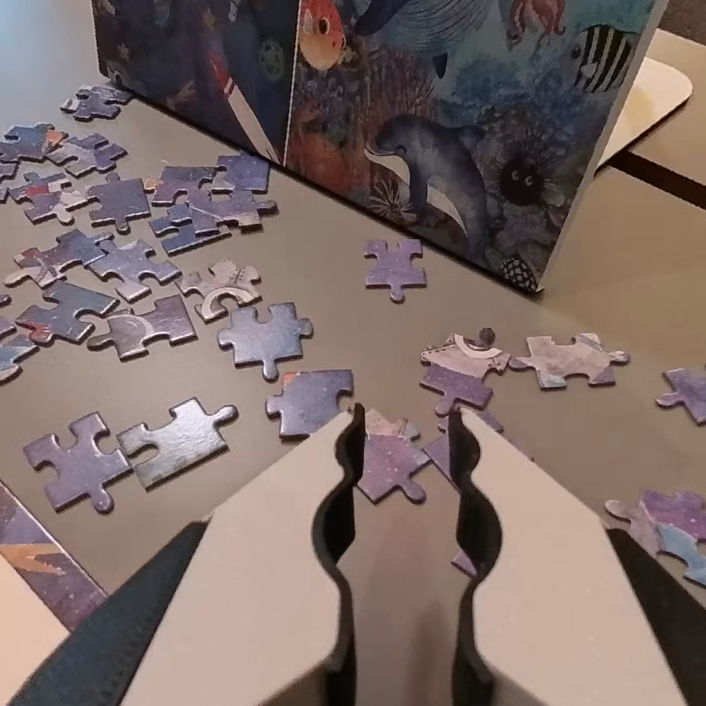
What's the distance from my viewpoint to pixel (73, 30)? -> 0.443 meters.
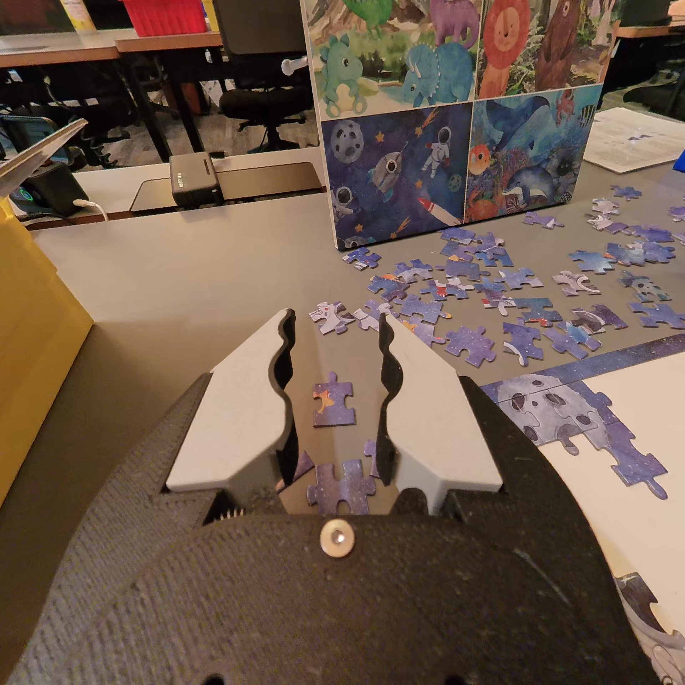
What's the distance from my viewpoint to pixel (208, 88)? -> 2.980 meters.
